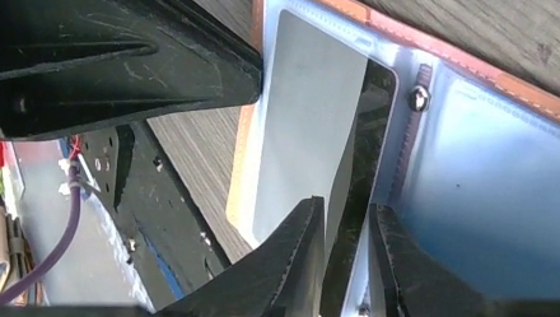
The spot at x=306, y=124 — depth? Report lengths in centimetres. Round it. 17 centimeters.
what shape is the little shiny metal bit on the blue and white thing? it's small and rounded, like a bead.
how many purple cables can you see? just one
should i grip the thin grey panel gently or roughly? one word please gently
